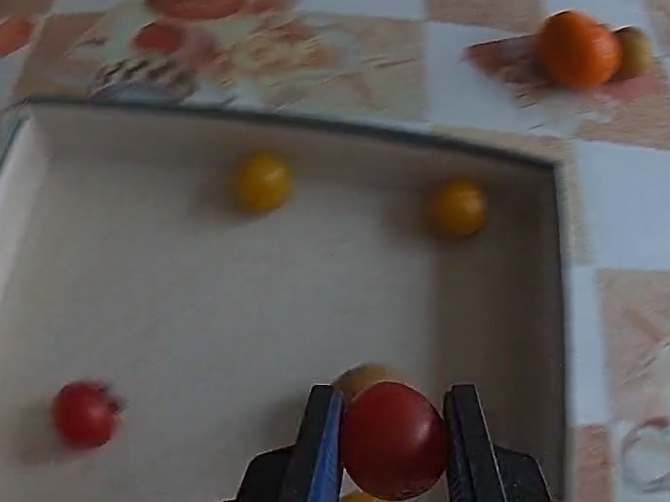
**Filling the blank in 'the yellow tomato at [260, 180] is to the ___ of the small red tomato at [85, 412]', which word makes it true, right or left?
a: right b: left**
a

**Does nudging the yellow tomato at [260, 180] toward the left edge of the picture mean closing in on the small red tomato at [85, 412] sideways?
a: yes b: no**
a

